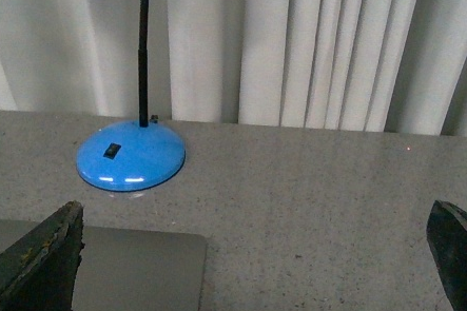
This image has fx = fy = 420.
(1) how far r the fingers from the laptop near (137,288)
A) 6.8 in
B) 22.0 in
C) 3.8 in
D) 12.2 in
Solution: D)
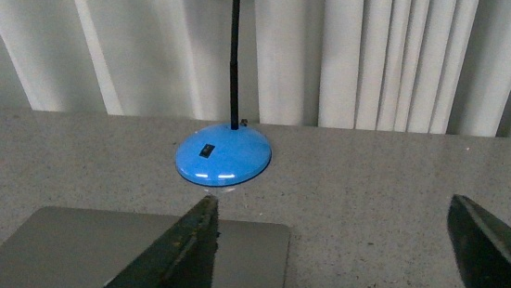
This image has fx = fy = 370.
(2) how far r the fingers from the laptop near (67,253)
A) 15.9 in
B) 31.1 in
Solution: A)
